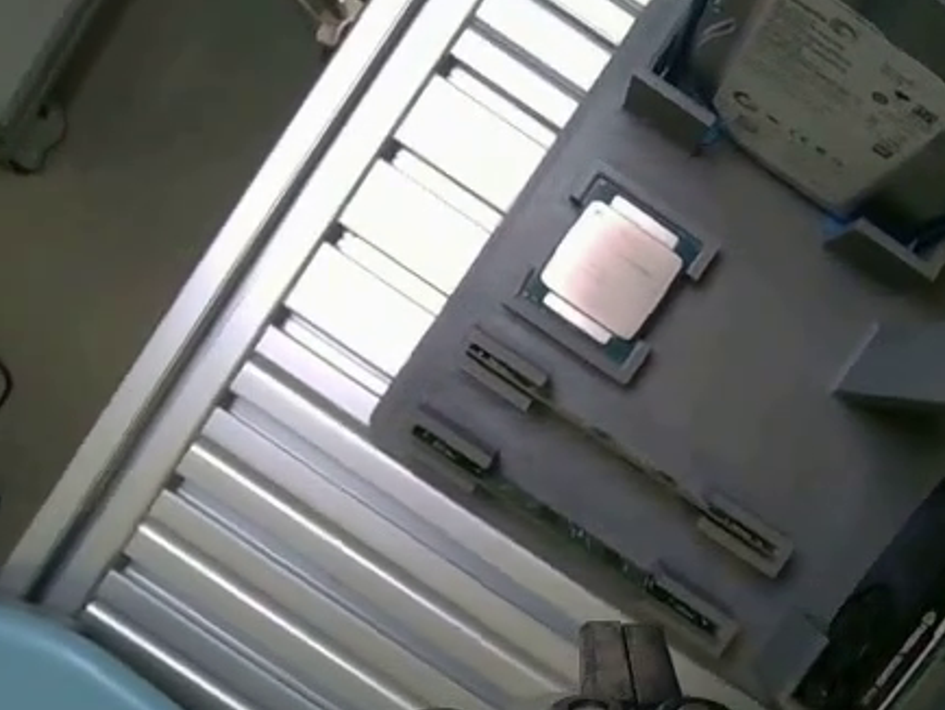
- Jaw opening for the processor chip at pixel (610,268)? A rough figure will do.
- Best guess: 4 centimetres.
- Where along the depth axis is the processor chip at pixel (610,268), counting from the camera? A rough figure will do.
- 32 centimetres or so.
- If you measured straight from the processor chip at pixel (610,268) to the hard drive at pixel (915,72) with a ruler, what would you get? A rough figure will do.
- Roughly 13 centimetres in a straight line.
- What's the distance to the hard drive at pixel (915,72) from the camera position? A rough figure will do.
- It's roughly 21 centimetres from the lens.
